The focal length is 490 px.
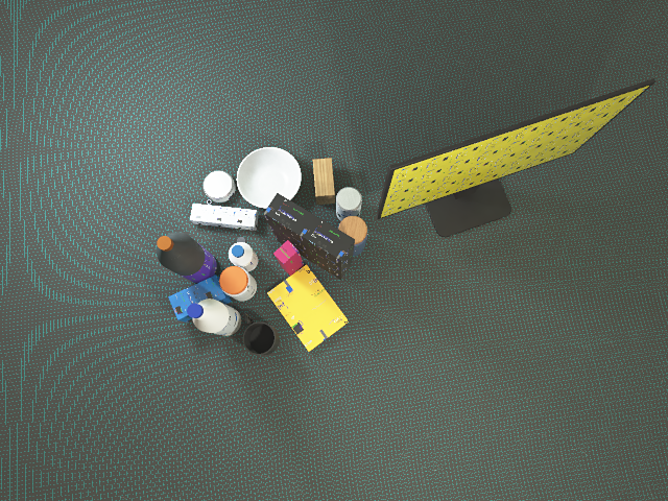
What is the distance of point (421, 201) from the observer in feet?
3.956

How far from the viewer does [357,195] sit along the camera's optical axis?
123.9 cm

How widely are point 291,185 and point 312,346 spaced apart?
0.443 meters

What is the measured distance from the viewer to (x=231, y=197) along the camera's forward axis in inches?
53.74

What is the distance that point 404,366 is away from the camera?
4.154 ft

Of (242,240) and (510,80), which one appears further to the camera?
(510,80)

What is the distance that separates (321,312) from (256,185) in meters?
0.403

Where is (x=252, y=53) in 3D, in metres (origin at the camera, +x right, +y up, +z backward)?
(-0.246, 0.590, -1.467)

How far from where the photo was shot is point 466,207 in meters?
1.347

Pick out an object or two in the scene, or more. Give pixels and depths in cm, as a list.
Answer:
- bottle (243, 256): 122.1 cm
- can (348, 203): 123.5 cm
- bowl (268, 175): 137.8 cm
- jar (356, 232): 119.4 cm

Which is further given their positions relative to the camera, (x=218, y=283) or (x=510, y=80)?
(x=510, y=80)

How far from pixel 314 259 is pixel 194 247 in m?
0.307

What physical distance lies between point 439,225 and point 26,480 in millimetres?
1238

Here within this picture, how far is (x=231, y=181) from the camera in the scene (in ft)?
4.408

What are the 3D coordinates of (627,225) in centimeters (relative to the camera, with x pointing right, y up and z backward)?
(80.5, 6.7, -134.1)

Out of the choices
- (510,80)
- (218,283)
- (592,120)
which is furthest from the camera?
(510,80)

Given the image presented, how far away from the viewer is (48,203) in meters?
1.372

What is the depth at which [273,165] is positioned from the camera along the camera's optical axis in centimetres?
138.0
